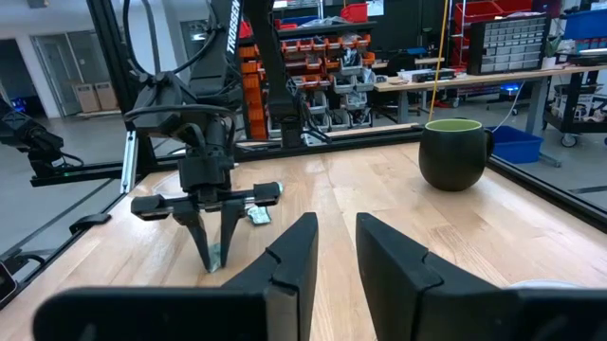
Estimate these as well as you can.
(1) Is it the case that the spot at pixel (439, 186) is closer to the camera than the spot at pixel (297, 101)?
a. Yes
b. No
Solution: a
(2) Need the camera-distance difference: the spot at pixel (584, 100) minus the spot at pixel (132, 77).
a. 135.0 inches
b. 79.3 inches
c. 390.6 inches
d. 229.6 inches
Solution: b
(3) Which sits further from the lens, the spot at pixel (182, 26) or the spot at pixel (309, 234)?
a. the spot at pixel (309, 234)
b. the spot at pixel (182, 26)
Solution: b
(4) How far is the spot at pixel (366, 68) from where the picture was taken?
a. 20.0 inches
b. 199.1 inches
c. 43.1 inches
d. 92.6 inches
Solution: d
